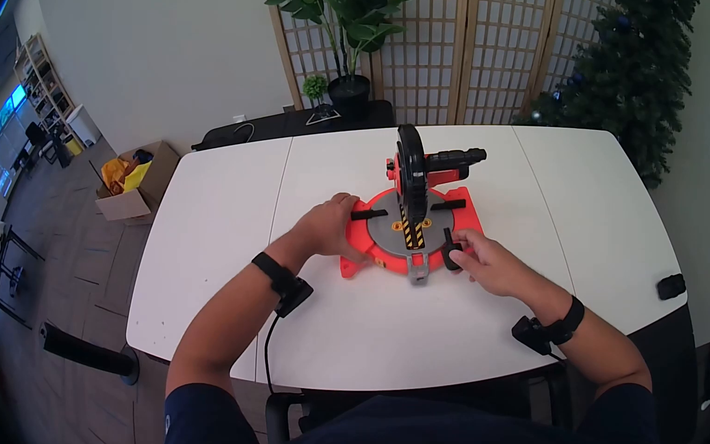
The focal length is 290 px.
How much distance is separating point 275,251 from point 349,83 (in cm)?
93.3

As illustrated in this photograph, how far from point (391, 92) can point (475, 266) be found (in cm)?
112.1

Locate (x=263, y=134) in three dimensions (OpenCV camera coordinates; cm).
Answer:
(-44.0, -40.3, 126.0)

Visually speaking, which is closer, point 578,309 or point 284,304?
point 578,309

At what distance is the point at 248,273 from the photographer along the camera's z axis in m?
0.37

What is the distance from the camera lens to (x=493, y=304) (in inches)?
17.07

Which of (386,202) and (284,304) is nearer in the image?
(284,304)

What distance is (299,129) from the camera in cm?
122.3

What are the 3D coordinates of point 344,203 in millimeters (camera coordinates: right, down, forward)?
(-18, -32, 477)

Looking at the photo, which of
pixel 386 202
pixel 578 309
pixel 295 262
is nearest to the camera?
pixel 578 309

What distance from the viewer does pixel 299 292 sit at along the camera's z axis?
0.42 meters

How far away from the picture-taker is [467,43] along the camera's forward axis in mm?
974

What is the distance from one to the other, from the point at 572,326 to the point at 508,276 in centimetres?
11.8

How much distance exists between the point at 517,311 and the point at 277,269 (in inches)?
15.71

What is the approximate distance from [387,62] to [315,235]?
1.02 meters

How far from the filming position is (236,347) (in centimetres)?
33.1

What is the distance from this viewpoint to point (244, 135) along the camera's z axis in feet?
4.15

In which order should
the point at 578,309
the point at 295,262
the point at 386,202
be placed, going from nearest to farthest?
1. the point at 578,309
2. the point at 295,262
3. the point at 386,202

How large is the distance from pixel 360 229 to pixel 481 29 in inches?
41.59

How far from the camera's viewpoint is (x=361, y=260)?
18.11 inches

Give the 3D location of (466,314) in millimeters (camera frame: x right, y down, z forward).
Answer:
(184, 160, 438)

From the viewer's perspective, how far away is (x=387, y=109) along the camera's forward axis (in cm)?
126.4
